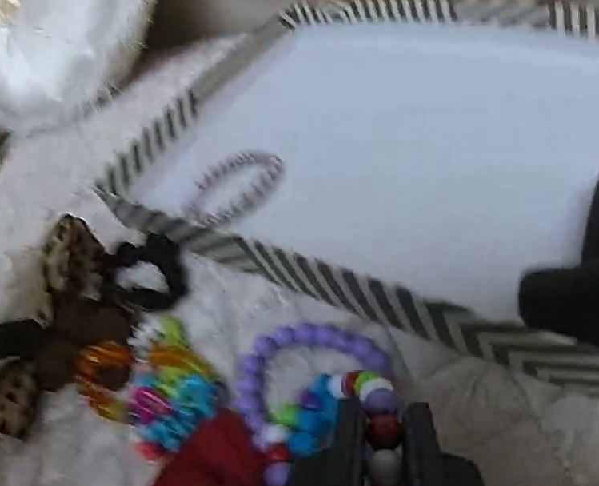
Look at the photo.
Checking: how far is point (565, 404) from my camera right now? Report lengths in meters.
0.143

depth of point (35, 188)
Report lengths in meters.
0.458

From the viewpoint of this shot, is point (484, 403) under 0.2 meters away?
yes

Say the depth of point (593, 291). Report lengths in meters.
0.122

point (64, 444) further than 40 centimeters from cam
no

